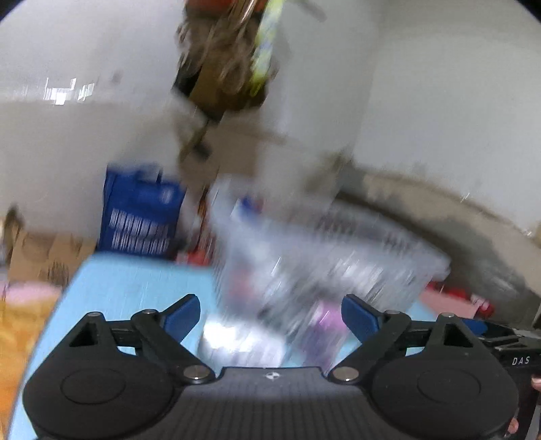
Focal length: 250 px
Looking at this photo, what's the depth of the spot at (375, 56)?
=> That's 108.5 cm.
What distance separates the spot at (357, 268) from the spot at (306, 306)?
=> Somewhere around 5.7 cm.
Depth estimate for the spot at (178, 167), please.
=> 81.8 cm, roughly.
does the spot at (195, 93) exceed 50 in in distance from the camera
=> no
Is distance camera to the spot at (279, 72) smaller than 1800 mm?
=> yes
